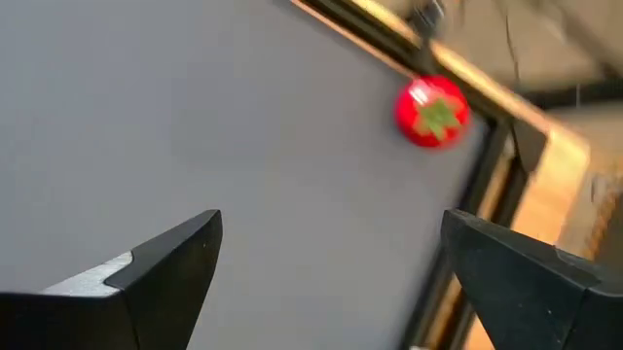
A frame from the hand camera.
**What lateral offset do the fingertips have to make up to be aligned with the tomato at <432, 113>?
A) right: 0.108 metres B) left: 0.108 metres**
A

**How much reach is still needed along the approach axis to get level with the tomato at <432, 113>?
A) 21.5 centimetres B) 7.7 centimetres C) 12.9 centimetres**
A

